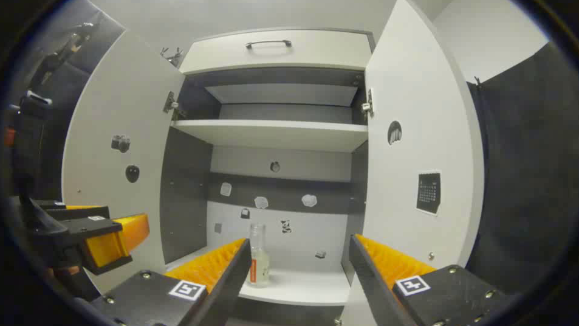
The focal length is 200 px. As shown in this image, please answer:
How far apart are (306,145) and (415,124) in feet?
1.255

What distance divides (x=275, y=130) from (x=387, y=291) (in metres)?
0.395

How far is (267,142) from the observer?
0.545 metres

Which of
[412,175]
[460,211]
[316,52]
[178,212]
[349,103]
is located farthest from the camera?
[349,103]

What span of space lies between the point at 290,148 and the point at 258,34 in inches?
15.90

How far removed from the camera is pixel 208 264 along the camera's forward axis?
0.100 m

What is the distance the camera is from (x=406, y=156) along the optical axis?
0.664ft

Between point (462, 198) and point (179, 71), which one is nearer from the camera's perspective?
point (462, 198)

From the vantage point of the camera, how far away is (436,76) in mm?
127

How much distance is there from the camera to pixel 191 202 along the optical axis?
547 mm

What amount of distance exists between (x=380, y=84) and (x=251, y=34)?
392mm

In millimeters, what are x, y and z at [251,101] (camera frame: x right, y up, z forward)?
(-134, 243, 645)

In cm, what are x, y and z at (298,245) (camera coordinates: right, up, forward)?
(2.7, -31.8, 60.7)

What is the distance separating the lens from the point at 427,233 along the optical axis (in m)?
0.136

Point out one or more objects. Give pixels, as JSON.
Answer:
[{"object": "bottle", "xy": [257, 263]}]

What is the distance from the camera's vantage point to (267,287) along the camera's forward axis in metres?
0.423

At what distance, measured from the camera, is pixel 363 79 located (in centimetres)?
41.0

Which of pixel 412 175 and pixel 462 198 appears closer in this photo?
pixel 462 198
